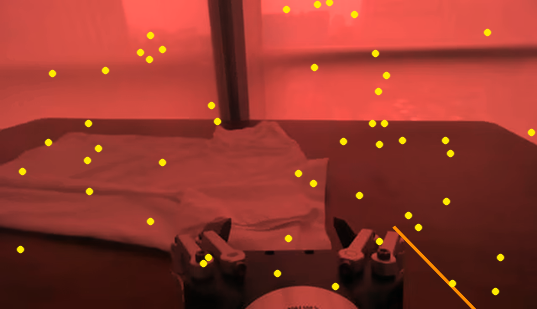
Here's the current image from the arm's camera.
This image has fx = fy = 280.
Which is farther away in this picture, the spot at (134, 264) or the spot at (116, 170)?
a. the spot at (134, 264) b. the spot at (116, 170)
b

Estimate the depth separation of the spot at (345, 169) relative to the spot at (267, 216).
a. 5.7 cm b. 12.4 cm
b

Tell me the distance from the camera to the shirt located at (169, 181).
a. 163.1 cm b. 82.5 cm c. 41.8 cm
c

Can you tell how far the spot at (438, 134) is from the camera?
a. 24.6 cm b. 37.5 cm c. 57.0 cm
c

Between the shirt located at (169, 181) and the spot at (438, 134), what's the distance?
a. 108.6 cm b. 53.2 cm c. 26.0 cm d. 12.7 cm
b

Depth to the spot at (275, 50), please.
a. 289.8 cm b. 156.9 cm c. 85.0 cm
c

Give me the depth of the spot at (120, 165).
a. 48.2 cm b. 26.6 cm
a

